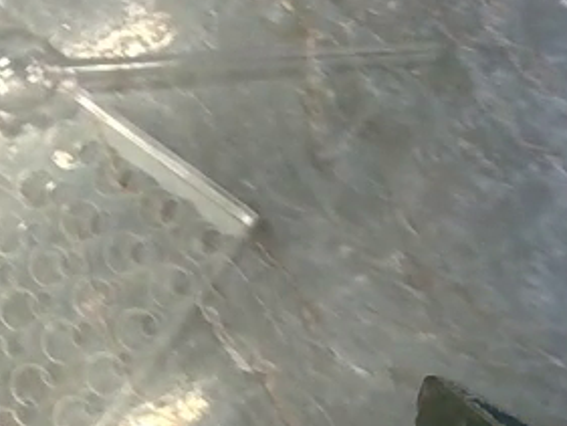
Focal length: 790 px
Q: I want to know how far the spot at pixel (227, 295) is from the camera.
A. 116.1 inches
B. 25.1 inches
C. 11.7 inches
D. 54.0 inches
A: C
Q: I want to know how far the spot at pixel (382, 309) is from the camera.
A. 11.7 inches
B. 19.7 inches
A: A
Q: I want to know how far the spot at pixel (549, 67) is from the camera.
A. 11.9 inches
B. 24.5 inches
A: A
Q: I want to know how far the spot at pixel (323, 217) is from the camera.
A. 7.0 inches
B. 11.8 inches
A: B
